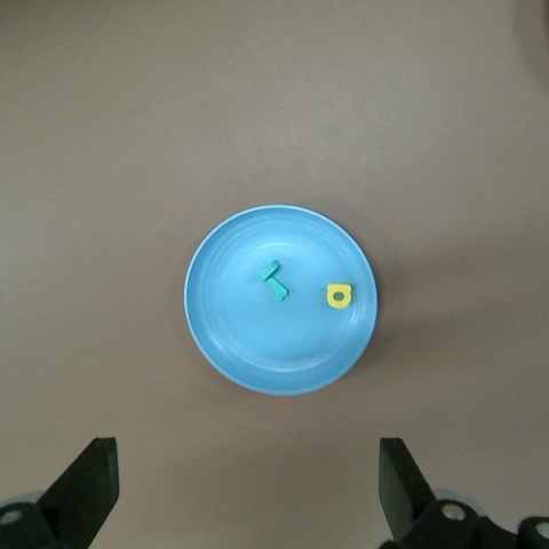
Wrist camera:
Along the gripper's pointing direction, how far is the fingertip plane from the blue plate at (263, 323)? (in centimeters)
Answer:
Approximately 31 cm
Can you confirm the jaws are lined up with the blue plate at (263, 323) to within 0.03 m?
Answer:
Yep
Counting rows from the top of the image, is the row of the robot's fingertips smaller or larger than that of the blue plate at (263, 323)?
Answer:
Larger
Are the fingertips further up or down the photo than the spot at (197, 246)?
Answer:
Down
